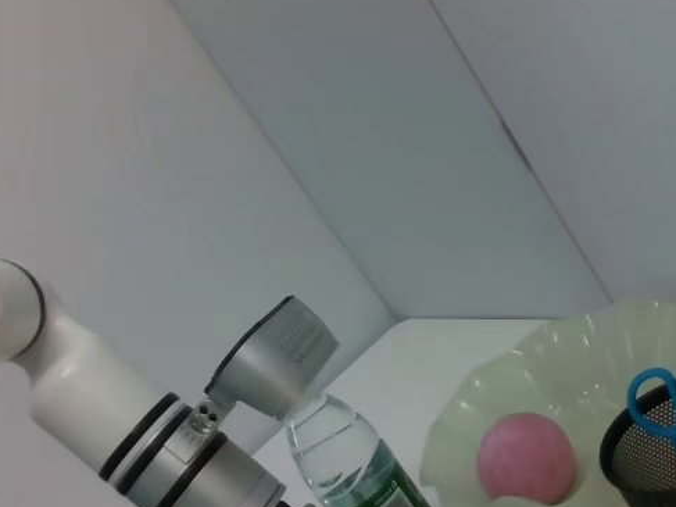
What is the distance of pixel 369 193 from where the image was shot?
3.019 feet

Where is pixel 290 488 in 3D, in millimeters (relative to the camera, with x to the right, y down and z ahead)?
(-47, 234, 835)

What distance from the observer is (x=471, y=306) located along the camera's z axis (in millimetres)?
914

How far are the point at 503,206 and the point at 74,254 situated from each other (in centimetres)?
46.6

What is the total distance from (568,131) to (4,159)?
583 millimetres

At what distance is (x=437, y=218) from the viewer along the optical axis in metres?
0.845

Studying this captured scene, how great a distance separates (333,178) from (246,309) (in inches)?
7.40

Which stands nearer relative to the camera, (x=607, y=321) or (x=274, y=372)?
(x=274, y=372)

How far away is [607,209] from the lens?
0.649 m

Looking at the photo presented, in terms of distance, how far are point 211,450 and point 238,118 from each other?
63.3 cm

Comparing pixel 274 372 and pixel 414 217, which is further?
pixel 414 217

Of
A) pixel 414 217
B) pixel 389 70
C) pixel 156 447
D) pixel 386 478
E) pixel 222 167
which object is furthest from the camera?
pixel 222 167

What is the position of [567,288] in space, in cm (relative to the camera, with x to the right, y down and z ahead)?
(20.7, 3.1, 75.7)

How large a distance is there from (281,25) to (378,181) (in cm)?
18.5

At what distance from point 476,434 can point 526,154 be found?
227 millimetres

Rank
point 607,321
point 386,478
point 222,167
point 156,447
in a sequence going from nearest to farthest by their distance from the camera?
point 156,447 → point 386,478 → point 607,321 → point 222,167

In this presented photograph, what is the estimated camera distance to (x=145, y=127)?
0.960 metres

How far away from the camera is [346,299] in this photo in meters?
1.055

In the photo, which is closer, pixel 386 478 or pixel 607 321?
pixel 386 478

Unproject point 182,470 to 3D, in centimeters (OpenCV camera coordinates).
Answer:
(-7.8, 10.9, 42.4)

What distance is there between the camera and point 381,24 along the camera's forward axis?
71.7 cm

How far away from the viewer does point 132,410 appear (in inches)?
17.22

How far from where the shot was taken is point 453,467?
1.966 ft
